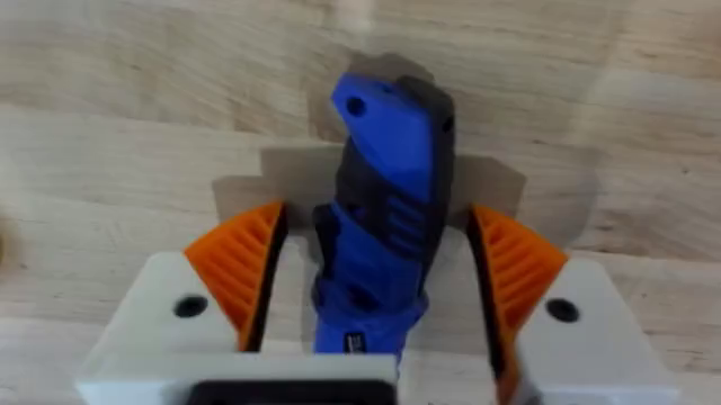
Does the camera see the screwdriver at (383, 192) from a shorter distance than the spot at (666, 258)? (yes/no) yes
Quick sanity check: the spot at (434, 114) more than 9.3 cm out from the camera? (yes/no) yes
how far away is the spot at (15, 361) from the camera in this shot
(Unit: cm) Answer in a sentence. The spot at (15, 361) appears at a camera distance of 26.2 cm.
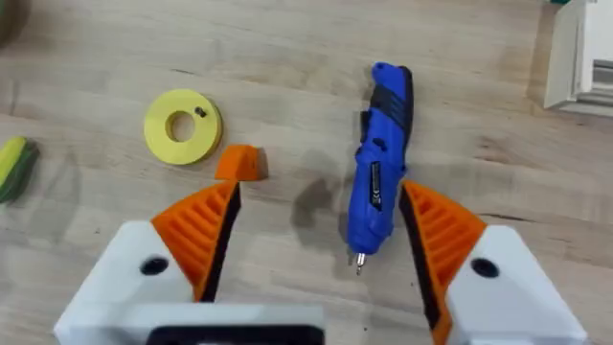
Quick sanity check: the spot at (374, 257) more than 52 cm out from the camera? (yes/no) no
how far away is the screwdriver at (377, 168) from the camera in this shot
(Unit: cm) Answer in a sentence. The screwdriver at (377, 168) appears at a camera distance of 35.8 cm.
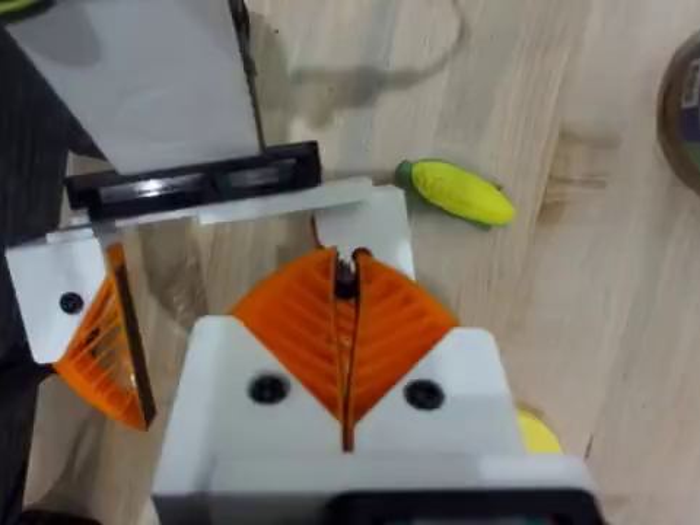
Quick sanity check: the toy corn at (460, 191) more than 64 cm out from the camera? (yes/no) no
how far away is the spot at (693, 347) from the camera in this shot
(Unit: cm) Answer in a sentence. The spot at (693, 347) appears at a camera distance of 44.1 cm.
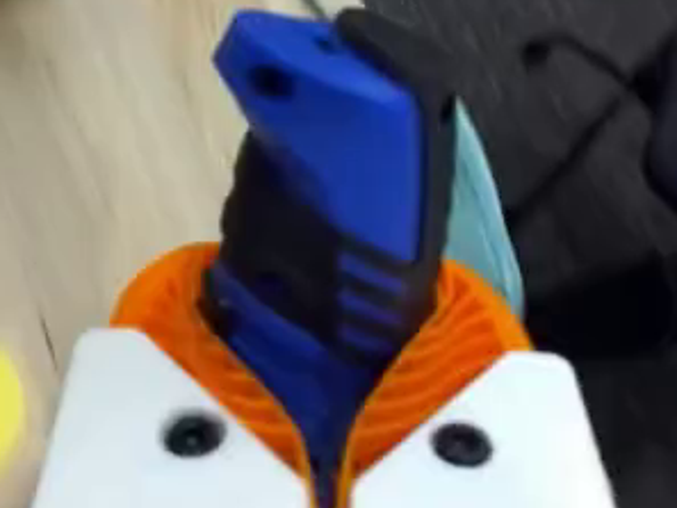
Quick sanity check: the blue screwdriver at (327, 226) more than 22 cm out from the camera? (yes/no) no
how far away is the spot at (614, 55) from the camera in this shot
(Unit: cm) Answer in a sentence. The spot at (614, 55) appears at a camera distance of 242.2 cm.
